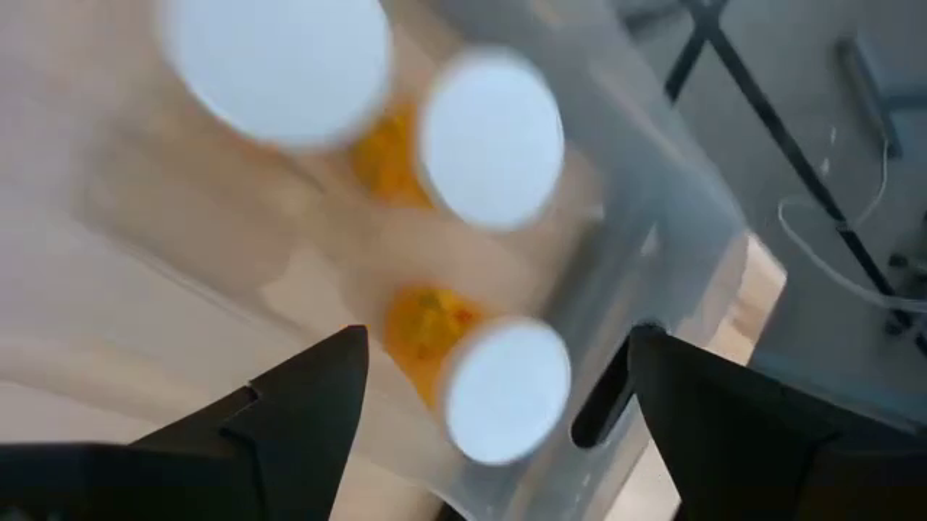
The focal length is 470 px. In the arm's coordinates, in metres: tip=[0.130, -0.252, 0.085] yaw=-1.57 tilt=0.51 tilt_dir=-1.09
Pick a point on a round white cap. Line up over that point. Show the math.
Round white cap: at (507, 371)
Going straight down, the gripper lands at: (384, 279)
Gap right in the image ≈ 0.015 m
Gap up in the image ≈ -0.018 m
Image right, in the arm's axes = (cos(yaw), sin(yaw)) = (cos(-1.57), sin(-1.57)) = (0.001, -1.000)
Image up, in the arm's axes = (-sin(yaw), cos(yaw)) = (1.000, 0.001)
Move = gap right · image right + gap up · image up = 0.015 · (0.001, -1.000) + (-0.018) · (1.000, 0.001) = (-0.018, -0.015) m
Target = tip + move = (0.130, -0.252) + (-0.018, -0.015) = (0.112, -0.267) m
Length of the move = √((-0.018)² + (-0.015)²) = 0.023 m
Lined up before moving (within 0.02 m)? 0.023 ≥ 0.02, so no
